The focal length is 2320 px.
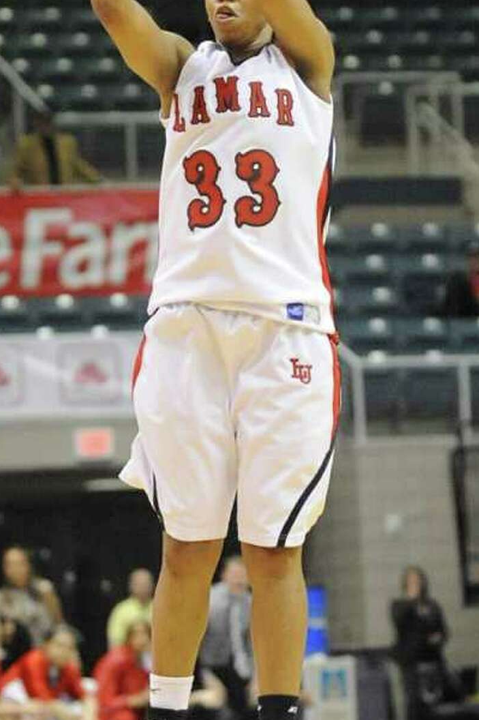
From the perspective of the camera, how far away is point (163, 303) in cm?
596

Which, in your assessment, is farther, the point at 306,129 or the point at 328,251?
the point at 328,251

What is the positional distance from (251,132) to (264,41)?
12.1 inches

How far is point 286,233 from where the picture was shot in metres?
5.92

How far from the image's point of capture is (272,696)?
6.05 m

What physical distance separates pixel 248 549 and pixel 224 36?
135cm

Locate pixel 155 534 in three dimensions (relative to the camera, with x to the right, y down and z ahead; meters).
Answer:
(-0.72, 1.50, 19.96)

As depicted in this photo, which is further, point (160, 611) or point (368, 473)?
point (368, 473)

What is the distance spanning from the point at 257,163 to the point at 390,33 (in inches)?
715

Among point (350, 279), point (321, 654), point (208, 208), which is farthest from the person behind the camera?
point (350, 279)

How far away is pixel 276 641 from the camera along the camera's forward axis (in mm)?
6011

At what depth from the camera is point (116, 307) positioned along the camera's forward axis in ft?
58.9

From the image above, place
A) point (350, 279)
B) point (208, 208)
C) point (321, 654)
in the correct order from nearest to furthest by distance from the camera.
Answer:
point (208, 208)
point (321, 654)
point (350, 279)

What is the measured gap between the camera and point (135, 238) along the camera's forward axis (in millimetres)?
18092

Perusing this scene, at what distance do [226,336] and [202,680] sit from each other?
932 centimetres

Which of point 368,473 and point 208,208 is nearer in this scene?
point 208,208

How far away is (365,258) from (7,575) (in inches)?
215

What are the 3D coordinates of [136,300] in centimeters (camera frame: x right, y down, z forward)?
(-80, -46, 1806)

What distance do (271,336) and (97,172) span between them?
13832mm

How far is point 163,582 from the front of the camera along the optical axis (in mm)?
6121

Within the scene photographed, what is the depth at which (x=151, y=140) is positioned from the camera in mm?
19790

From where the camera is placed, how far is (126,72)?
21.8 metres

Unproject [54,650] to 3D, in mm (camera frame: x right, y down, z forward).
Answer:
(-1170, 1837, 14728)
